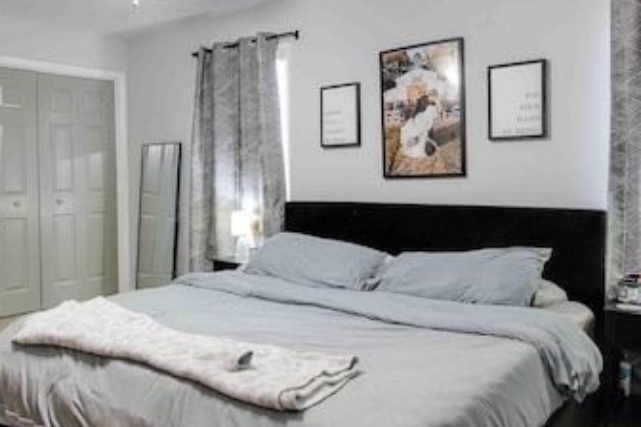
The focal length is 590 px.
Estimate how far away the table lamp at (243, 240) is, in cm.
411.3
